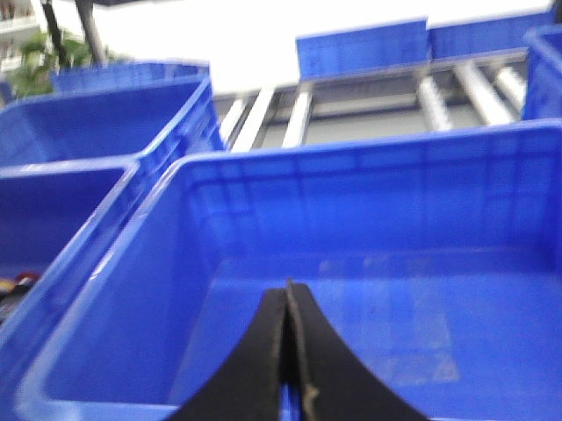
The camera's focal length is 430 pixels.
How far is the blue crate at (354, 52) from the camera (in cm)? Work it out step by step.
Physical size ≈ 41.6 cm
Opposite edges: (299, 60), (426, 40)
Size in pixels = √((426 − 299)² + (60 − 40)²) = 129 px
Depth = focal length × physical size ÷ size in pixels = 430 × 41.6 ÷ 129 = 138.7 cm
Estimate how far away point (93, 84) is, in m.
1.634
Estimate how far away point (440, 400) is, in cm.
38.8
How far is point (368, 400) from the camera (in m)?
0.065
